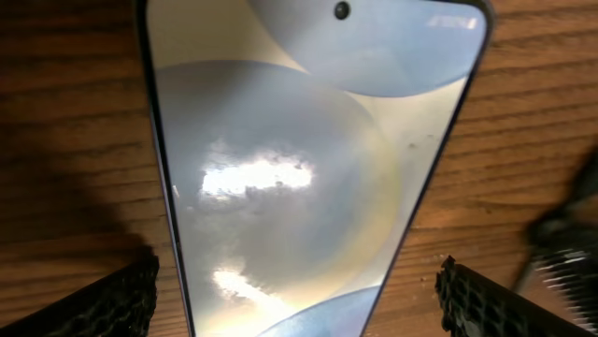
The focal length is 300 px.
Which direction along the image's vertical axis must the gripper shift to point at the phone at (308, 89)? Format: JSON
Answer:
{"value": "up"}
Tell me the distance between the camera and the phone at (308, 89). (Unit: meters) A rough figure will do. Format: JSON
Answer:
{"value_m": 0.07}
